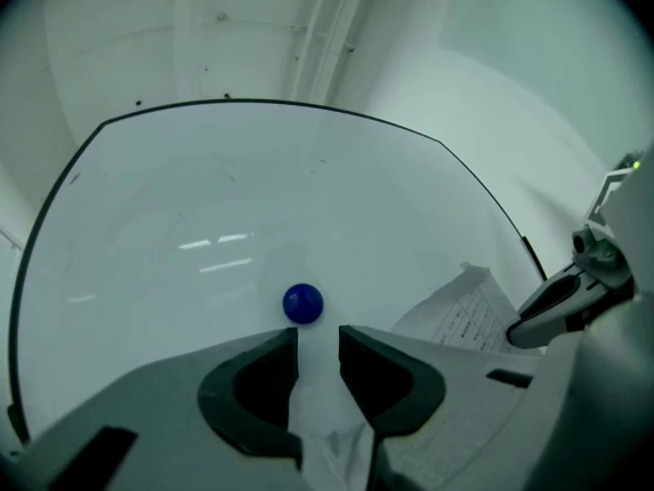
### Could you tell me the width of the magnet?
Around 2.8 cm.

